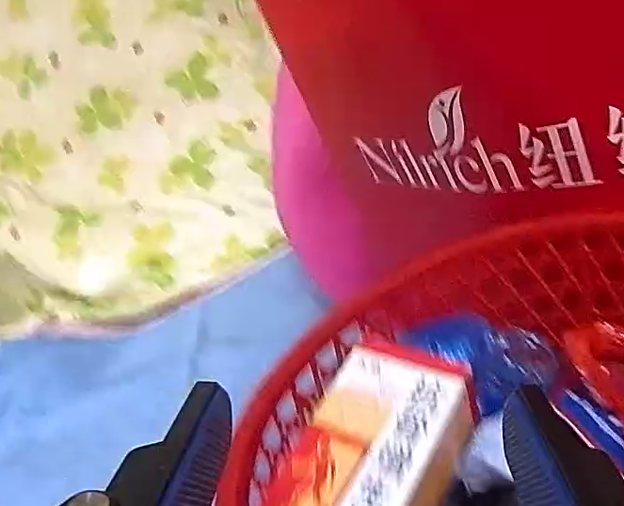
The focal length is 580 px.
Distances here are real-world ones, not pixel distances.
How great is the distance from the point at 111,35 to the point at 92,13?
0.064 meters

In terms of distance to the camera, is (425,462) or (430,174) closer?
(425,462)

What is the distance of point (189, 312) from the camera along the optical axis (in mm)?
815

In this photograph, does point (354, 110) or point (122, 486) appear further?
point (354, 110)

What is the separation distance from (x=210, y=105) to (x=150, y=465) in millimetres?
1024

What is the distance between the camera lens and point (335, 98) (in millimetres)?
360

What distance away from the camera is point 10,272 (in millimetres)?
1124

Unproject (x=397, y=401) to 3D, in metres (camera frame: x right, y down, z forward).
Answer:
(0.030, 0.053, 0.200)

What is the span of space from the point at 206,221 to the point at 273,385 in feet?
2.493

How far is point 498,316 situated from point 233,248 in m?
0.704

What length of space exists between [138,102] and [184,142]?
127mm

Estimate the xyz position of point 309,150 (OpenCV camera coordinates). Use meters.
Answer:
(-0.003, -0.094, 0.529)

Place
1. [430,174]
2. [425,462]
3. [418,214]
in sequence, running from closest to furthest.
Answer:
1. [425,462]
2. [430,174]
3. [418,214]

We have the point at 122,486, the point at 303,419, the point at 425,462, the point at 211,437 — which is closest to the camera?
the point at 122,486

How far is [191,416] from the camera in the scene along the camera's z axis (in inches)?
4.01

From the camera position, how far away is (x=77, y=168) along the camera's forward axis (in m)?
1.062

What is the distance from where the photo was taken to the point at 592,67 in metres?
0.224

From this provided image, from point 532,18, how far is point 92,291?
0.907 meters

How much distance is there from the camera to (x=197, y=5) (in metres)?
1.009

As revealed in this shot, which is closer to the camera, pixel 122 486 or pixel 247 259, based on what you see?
pixel 122 486

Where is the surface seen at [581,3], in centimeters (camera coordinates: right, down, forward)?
(11.2, -10.6, 20.9)

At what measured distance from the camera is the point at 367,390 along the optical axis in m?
0.206

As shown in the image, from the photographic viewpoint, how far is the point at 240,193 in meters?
0.995
